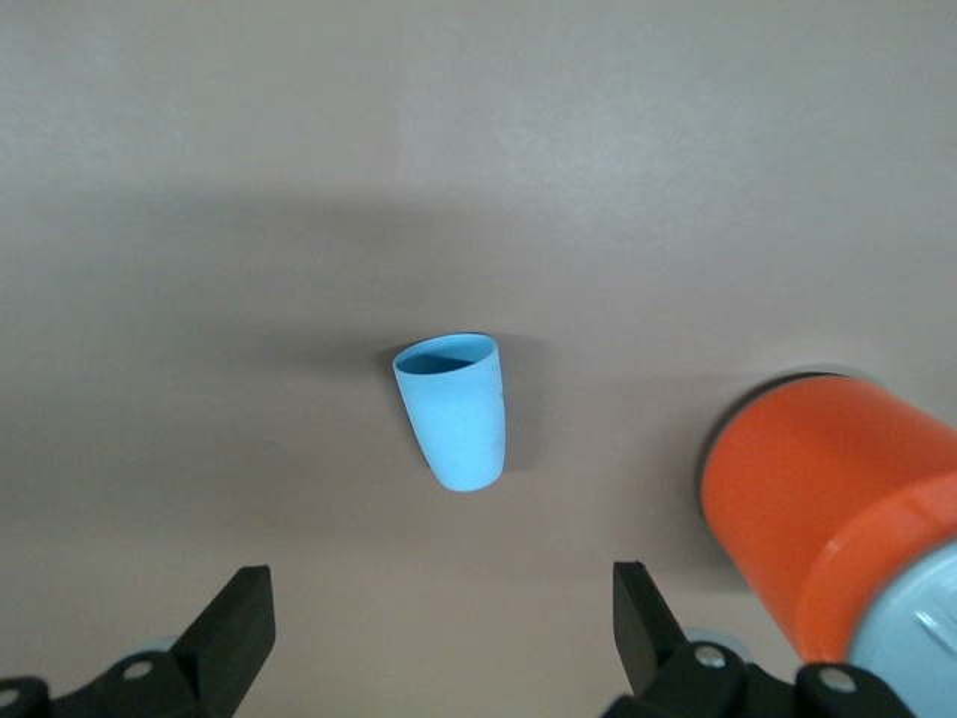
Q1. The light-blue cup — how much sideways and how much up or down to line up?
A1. About 15 mm to the left and 7 mm up.

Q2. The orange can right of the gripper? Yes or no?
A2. yes

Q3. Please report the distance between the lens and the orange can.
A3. 350 mm, roughly.

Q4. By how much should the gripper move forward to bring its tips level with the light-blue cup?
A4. 233 mm in the pointing direction.

